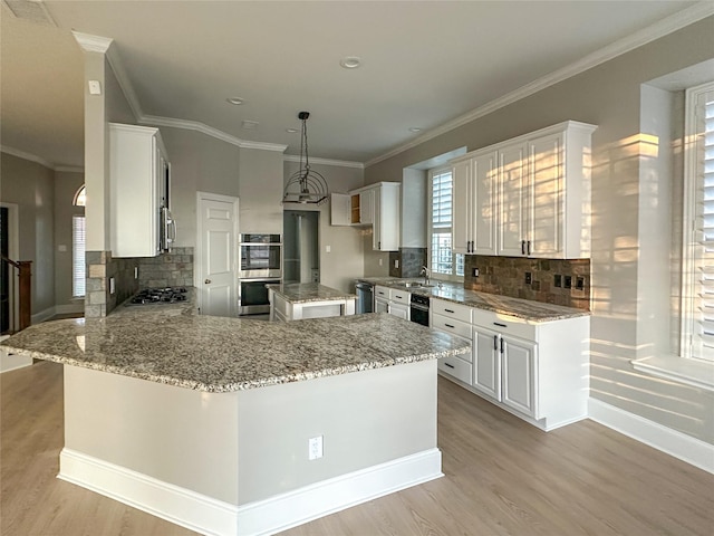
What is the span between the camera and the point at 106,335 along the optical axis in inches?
91.3

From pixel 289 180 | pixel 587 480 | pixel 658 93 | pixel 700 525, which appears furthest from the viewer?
pixel 289 180

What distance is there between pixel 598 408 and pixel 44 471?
12.9 ft

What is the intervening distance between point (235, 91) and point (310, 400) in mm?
3073

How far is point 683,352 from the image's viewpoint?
2.83 meters

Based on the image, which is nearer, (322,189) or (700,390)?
(700,390)

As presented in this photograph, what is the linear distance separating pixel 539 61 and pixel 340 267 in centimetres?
440

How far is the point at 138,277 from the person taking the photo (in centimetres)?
447

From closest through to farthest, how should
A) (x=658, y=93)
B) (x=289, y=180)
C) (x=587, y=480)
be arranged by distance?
1. (x=587, y=480)
2. (x=658, y=93)
3. (x=289, y=180)

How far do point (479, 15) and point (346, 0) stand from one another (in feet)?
2.81

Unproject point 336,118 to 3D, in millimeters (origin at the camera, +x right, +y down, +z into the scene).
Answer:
(-240, -1732, 4566)

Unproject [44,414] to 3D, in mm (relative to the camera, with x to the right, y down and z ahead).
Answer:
(-2612, 1225, 3277)

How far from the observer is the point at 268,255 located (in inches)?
229

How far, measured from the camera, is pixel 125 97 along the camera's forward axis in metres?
3.56

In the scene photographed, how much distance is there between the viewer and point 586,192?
315cm

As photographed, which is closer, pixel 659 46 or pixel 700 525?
pixel 700 525

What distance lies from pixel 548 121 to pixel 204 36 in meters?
2.88

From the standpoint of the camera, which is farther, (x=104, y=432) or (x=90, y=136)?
(x=90, y=136)

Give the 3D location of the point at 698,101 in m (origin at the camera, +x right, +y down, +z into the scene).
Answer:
(2.39, -1.16, 2.74)

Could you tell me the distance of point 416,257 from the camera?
603cm

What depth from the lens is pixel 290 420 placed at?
198cm

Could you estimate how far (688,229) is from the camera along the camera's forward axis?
2.77 metres

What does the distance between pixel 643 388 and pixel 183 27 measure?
4.06 m
